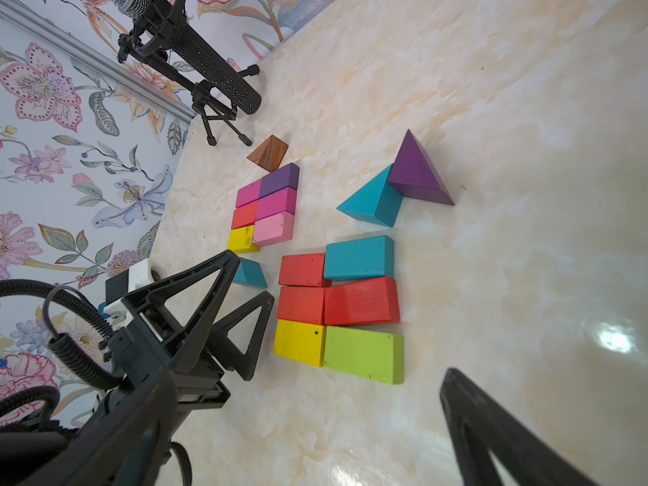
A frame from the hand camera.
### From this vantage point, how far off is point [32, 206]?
22.4 in, roughly.

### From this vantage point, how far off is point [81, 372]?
6.1 in, roughly.

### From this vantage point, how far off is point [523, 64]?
7.7 in, roughly.

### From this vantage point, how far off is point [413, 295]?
8.0 in, roughly.

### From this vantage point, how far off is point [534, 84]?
7.4 in, roughly.

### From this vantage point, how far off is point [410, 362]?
7.6 in, roughly.

